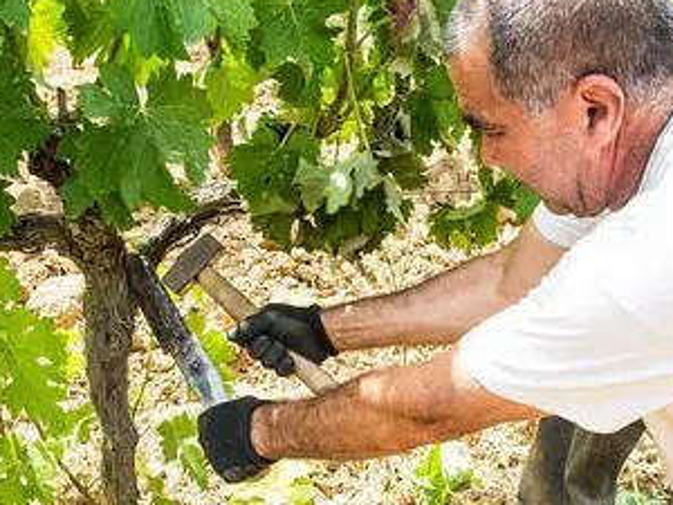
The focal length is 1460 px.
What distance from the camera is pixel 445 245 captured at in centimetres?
342

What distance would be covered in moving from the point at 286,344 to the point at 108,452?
59cm

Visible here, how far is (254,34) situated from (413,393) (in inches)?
30.1

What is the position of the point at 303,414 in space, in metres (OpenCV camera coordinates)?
(-0.06, 0.27, 2.48)

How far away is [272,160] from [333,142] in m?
0.30

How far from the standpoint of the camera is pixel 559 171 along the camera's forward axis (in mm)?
2220

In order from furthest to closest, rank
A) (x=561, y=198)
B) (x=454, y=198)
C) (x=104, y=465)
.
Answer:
(x=454, y=198) → (x=104, y=465) → (x=561, y=198)

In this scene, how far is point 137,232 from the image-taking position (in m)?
3.28

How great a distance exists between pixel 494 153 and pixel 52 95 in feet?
10.5

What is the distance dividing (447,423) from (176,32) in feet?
2.38

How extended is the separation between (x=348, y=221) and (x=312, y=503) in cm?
110

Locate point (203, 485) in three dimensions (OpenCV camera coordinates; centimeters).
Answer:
(-31, 53, 335)

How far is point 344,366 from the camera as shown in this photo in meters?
4.29

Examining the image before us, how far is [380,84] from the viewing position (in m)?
3.12

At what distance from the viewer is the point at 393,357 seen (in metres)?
4.30

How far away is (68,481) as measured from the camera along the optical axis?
3751 mm

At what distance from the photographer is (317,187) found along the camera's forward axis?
9.21 ft

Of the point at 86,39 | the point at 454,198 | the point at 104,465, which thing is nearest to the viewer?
the point at 86,39

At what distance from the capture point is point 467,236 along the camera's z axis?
353 cm

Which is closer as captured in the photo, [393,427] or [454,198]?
[393,427]

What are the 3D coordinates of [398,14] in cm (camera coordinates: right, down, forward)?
(12, -44, 274)

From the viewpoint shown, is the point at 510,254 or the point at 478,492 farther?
the point at 478,492

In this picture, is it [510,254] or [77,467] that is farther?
[77,467]
